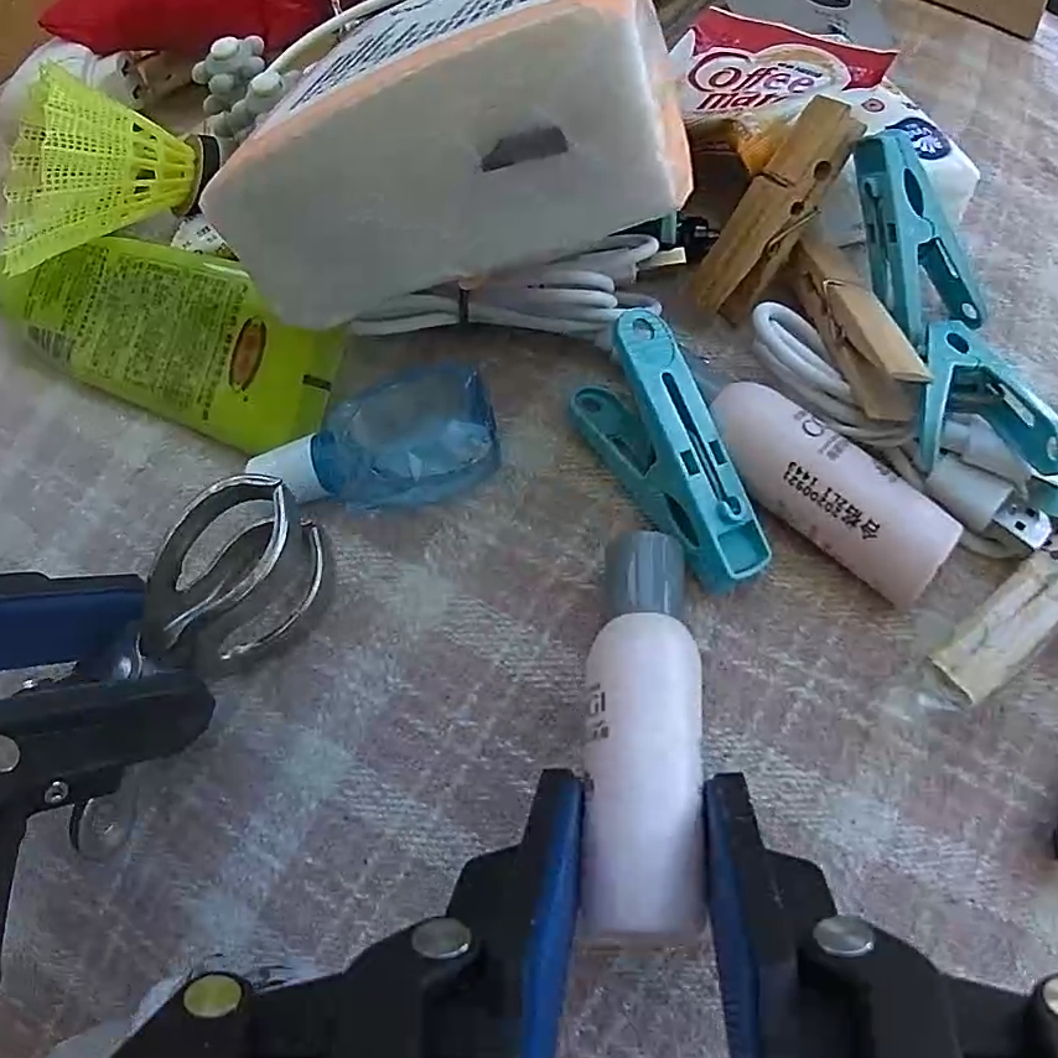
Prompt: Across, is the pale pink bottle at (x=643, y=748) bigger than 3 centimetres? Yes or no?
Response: no

